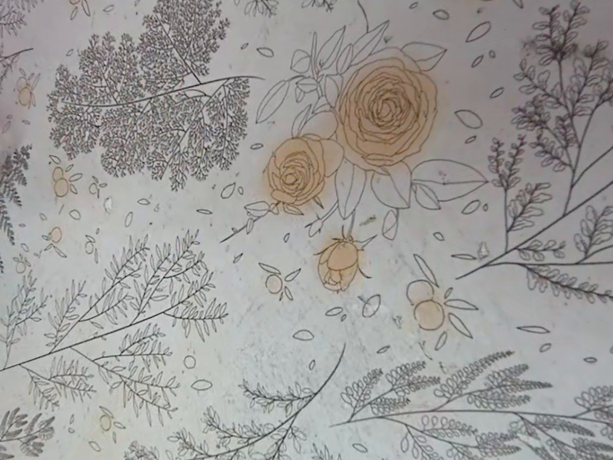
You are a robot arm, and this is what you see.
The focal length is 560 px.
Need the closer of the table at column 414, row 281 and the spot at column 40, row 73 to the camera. the table at column 414, row 281
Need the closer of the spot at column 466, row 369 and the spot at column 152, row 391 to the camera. the spot at column 466, row 369
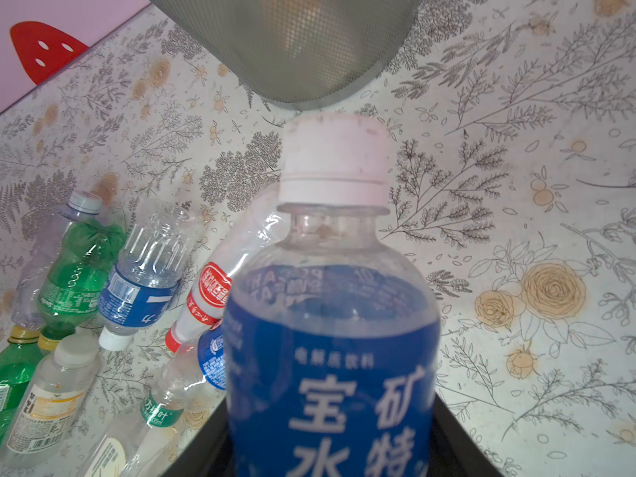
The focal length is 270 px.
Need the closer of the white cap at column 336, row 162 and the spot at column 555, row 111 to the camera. the white cap at column 336, row 162
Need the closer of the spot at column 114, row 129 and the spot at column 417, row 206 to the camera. the spot at column 417, row 206
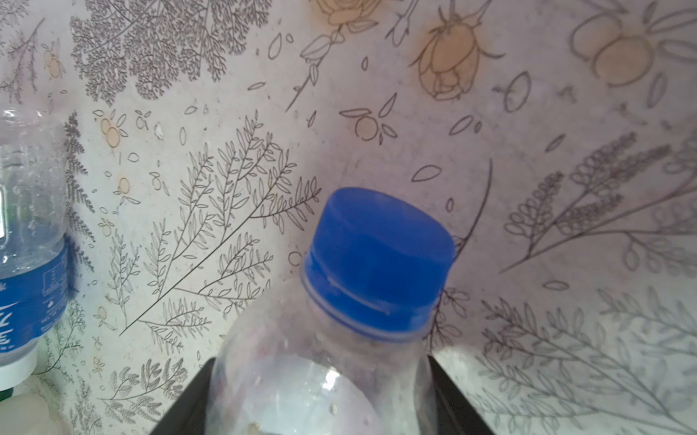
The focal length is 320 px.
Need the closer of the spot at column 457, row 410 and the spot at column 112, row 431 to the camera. the spot at column 457, row 410
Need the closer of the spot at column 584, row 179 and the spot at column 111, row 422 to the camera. the spot at column 584, row 179
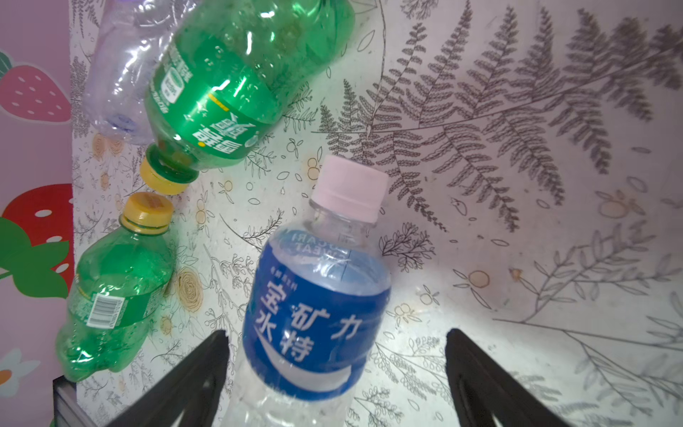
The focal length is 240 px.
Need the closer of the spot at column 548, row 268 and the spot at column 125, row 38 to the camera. the spot at column 548, row 268
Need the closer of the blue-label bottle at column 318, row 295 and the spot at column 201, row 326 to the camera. the blue-label bottle at column 318, row 295
